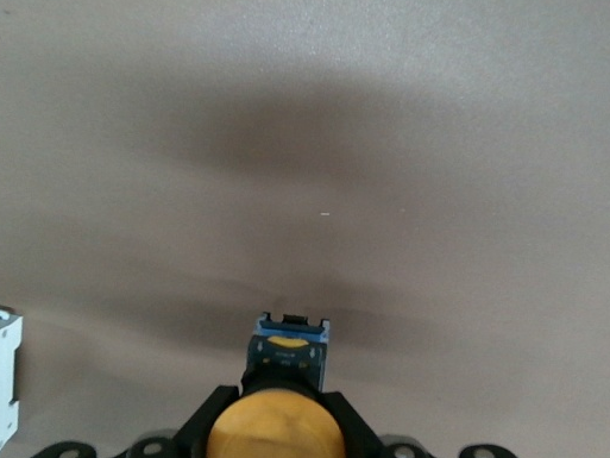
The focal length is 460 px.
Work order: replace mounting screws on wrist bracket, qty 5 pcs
Input: What's the range from the camera to the yellow button @ 276,455 in m? Number only.
Output: 0.13
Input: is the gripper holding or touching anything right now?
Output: I can't see it clearly gripping anything, and the surface in the middle of the view is bare.
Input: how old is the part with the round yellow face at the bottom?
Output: Can't tell its age from this photo.
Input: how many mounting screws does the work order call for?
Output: 5 pcs
Input: How much deeper does pixel 32,394 sit in the image than pixel 220,181 in m? Number only.
Output: 0.04
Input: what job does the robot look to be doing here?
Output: No clear task is visible, just a mostly bare surface with a few parts at the edges of the view.
Input: the depth at pixel 536,71 in m? Number only.
Output: 0.18
